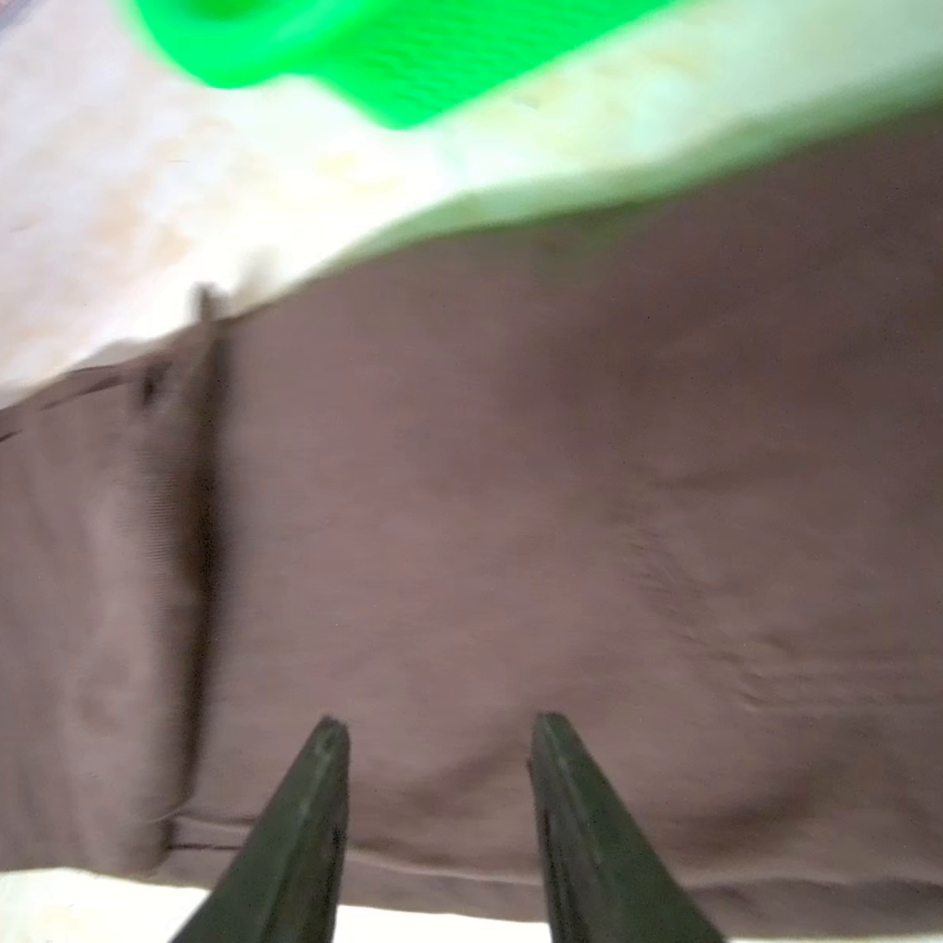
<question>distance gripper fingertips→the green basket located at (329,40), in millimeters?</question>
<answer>around 166 millimeters</answer>
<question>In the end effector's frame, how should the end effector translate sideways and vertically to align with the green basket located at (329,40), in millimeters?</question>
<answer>left: 29 millimeters, then up: 120 millimeters</answer>
